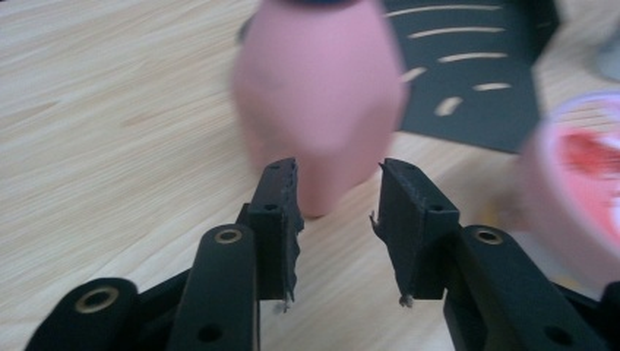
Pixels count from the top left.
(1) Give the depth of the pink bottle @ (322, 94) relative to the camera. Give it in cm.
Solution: 12.1
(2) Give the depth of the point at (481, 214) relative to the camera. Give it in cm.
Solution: 18.5
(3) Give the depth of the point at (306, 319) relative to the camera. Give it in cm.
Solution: 15.3
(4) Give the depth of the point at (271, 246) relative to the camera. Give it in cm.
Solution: 7.7
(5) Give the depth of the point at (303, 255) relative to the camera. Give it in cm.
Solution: 17.1
